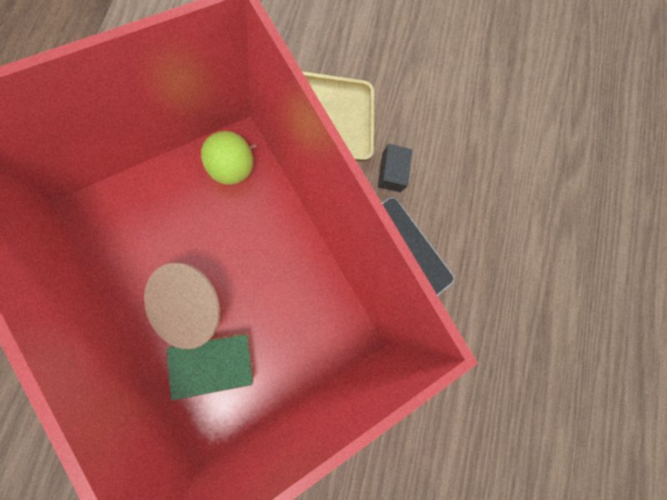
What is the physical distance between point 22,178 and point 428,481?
61.7 cm

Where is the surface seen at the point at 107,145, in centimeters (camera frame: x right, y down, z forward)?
(-26.3, -12.2, 44.6)

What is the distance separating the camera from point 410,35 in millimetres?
644

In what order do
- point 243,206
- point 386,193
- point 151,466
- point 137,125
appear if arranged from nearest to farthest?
1. point 151,466
2. point 137,125
3. point 243,206
4. point 386,193

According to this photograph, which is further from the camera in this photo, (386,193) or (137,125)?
(386,193)

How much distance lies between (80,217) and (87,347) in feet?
0.676

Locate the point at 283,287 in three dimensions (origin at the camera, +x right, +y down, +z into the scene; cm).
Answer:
(-6.9, 5.1, 52.5)

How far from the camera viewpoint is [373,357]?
0.505 meters

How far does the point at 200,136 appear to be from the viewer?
538 millimetres

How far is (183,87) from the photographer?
1.395ft

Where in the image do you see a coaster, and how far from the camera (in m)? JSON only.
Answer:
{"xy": [182, 305], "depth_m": 0.440}

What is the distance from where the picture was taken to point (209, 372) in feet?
1.497

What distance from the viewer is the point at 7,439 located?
0.439 meters

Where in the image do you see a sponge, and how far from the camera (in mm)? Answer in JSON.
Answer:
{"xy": [210, 367], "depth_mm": 457}

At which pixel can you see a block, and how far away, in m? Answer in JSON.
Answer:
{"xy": [394, 167], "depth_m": 0.559}

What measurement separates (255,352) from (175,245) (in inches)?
6.98

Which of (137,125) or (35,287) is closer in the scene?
(35,287)

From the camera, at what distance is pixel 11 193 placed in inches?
15.35

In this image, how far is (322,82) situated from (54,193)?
397mm

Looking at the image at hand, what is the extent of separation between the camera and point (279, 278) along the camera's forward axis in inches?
20.73
